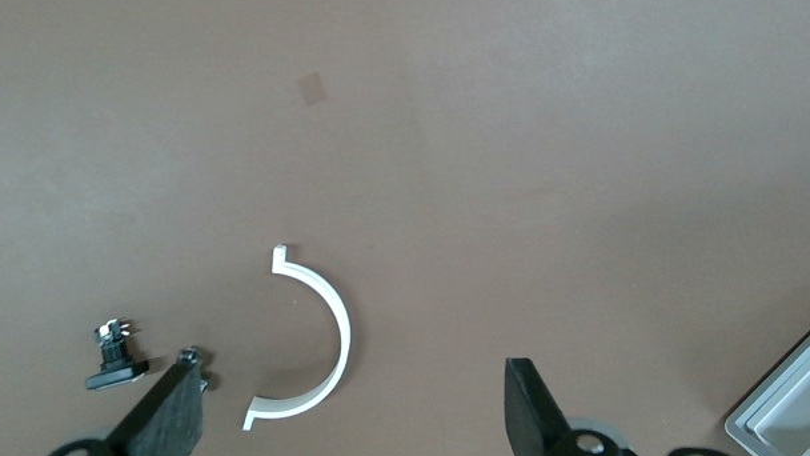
Aligning the TCP with the white curved clip at (264, 408) requires a shift to the left.
Depth-wise, along the approach, the white curved clip at (264, 408) lies in front of the fingers by 35.2 centimetres.
